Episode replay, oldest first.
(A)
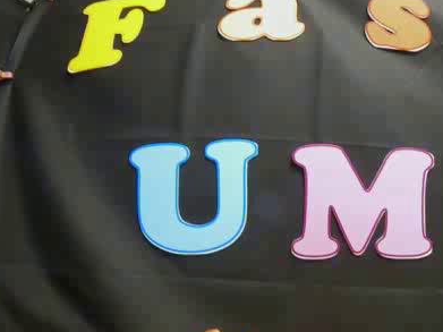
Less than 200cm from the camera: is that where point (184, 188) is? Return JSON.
{"estimate": true}
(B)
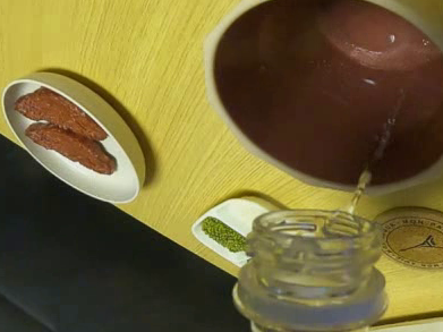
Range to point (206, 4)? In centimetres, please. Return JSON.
{"estimate_cm": 21.4}
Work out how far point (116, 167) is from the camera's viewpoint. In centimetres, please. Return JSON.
{"estimate_cm": 43.0}
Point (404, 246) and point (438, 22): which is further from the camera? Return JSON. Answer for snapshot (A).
{"estimate": "point (438, 22)"}
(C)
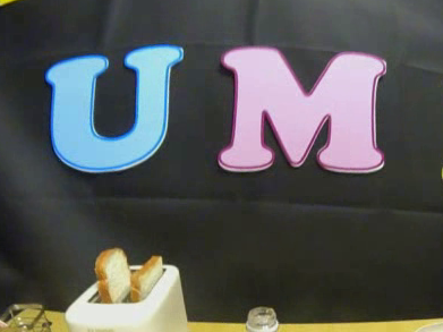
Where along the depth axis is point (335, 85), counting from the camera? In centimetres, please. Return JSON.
{"estimate_cm": 74.6}
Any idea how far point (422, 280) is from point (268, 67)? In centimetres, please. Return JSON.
{"estimate_cm": 64.5}
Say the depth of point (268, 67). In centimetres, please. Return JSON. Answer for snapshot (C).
{"estimate_cm": 75.3}
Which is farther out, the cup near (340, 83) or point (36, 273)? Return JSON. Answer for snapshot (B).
{"estimate": "point (36, 273)"}
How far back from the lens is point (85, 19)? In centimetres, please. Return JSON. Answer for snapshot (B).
{"estimate_cm": 26.9}
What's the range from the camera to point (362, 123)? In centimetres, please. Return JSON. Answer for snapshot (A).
{"estimate_cm": 86.7}
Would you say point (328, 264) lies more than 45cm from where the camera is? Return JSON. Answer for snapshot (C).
{"estimate": true}
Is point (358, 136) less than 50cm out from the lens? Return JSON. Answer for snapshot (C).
{"estimate": false}
